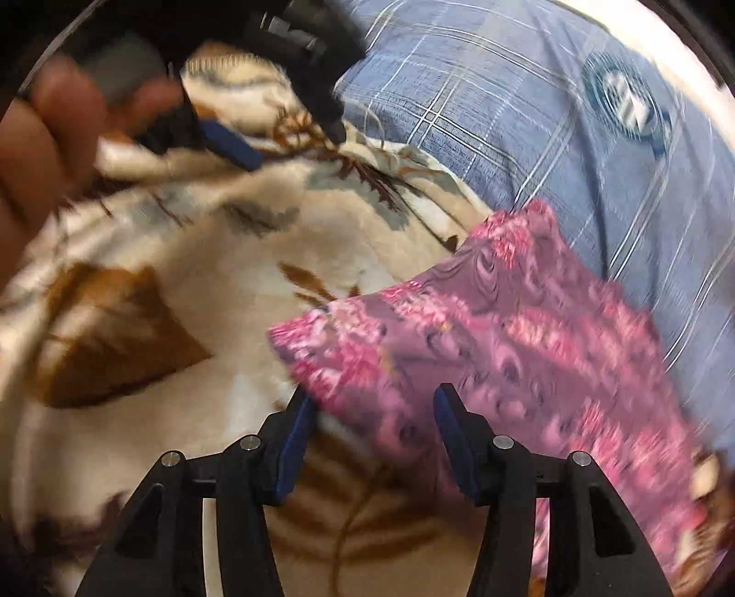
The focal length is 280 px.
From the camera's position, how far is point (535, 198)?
250 millimetres

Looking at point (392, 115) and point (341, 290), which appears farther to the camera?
point (392, 115)

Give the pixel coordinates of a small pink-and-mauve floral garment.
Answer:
[506, 340]

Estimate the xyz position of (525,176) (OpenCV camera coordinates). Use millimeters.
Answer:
(170, -149, 248)

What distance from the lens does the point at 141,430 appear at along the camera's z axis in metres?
0.092

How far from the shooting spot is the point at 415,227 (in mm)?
244

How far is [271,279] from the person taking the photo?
16.3cm

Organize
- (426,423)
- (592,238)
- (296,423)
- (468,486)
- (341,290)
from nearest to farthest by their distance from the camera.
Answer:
1. (468,486)
2. (296,423)
3. (426,423)
4. (341,290)
5. (592,238)

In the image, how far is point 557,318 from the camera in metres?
0.178

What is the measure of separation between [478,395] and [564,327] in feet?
0.348

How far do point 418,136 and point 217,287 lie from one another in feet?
0.914

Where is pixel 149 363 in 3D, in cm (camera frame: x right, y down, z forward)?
(-11.2, 2.5, 11.1)

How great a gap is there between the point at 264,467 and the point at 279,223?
162mm

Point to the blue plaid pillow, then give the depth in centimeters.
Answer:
(528, 119), 22.7 centimeters

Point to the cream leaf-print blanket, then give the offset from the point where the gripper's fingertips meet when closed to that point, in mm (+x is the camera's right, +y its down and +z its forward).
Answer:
(193, 294), offset (-101, -48, 10)

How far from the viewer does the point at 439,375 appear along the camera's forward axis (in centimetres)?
12.6

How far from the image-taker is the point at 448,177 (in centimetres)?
27.5

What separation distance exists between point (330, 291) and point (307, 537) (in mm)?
137

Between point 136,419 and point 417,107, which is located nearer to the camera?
point 136,419

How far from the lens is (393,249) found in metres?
0.218
